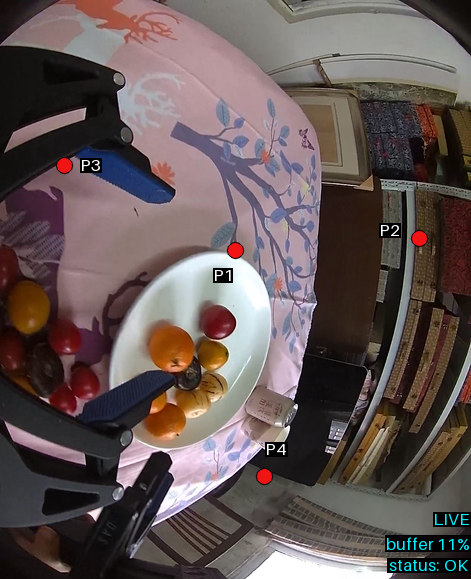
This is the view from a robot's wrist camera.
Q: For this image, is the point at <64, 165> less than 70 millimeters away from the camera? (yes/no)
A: No
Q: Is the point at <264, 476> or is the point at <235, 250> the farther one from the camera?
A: The point at <264, 476>
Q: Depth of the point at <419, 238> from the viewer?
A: About 740 millimeters
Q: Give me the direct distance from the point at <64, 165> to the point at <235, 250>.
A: About 236 millimeters
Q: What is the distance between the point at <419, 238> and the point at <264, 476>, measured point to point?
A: About 1741 millimeters
